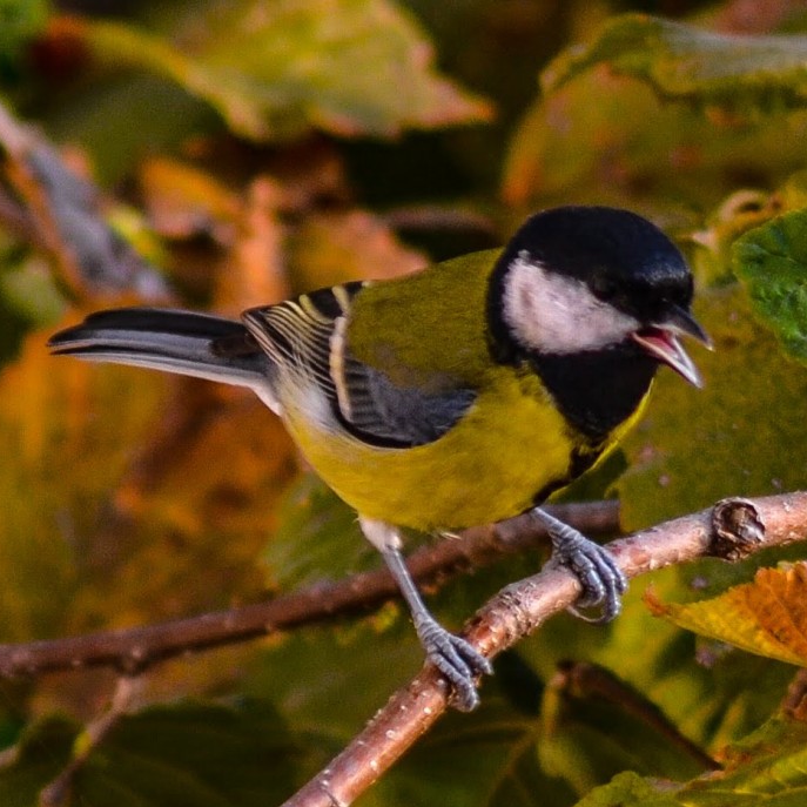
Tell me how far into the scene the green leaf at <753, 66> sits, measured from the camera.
453 millimetres
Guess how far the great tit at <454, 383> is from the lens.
492 millimetres
